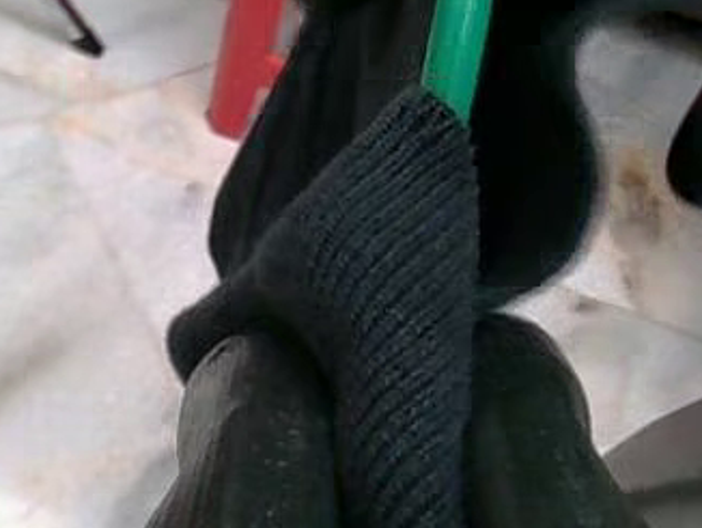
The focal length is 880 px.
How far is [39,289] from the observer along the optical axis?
92.2 centimetres

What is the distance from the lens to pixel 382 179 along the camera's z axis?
0.247 feet

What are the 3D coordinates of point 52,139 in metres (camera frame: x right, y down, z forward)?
(-0.359, -0.150, 1.033)

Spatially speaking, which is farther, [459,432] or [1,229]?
[1,229]

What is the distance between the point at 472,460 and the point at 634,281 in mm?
1078

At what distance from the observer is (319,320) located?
0.238ft

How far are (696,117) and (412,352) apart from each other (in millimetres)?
83

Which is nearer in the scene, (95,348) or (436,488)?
(436,488)

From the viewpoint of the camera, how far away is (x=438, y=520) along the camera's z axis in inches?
2.45

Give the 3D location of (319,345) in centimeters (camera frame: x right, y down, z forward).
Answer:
(-0.3, 0.7, 7.2)

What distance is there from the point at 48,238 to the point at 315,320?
948 millimetres

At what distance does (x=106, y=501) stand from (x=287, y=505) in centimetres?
81.5

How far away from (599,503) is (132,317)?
899mm

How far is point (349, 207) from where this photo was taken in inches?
2.96

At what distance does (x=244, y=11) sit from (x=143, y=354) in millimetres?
389

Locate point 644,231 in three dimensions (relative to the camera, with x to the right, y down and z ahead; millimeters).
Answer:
(378, -41, 1142)

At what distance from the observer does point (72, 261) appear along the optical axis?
94.7 cm

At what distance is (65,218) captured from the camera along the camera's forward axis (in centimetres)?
97.6

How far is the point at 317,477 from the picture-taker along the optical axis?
0.06 meters

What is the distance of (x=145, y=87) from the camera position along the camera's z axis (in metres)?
1.10
